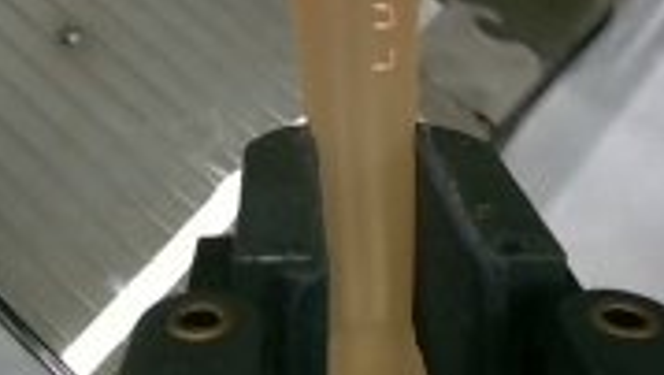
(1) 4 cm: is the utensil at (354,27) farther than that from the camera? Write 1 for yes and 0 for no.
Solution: 1
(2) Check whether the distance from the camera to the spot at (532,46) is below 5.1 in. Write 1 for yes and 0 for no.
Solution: 0
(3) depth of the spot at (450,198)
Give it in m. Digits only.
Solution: 0.085
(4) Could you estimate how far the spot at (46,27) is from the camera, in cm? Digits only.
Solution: 25.8
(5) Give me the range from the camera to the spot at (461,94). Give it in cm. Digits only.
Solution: 26.4
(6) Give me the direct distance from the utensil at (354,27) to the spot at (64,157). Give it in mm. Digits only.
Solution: 170
